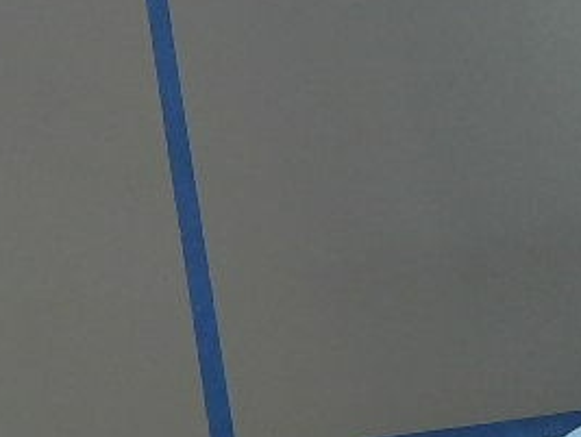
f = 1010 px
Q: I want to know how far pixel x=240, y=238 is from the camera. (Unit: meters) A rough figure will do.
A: 0.44m
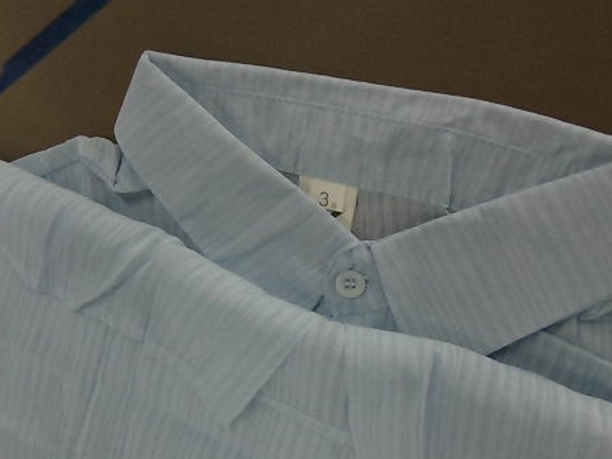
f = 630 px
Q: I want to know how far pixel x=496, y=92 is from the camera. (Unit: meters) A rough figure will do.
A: 0.24m
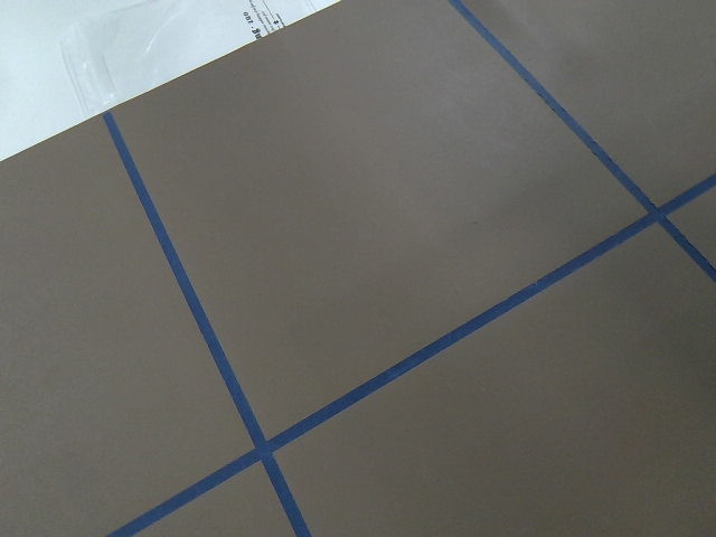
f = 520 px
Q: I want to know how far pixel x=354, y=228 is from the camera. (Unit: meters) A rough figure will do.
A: 0.49m
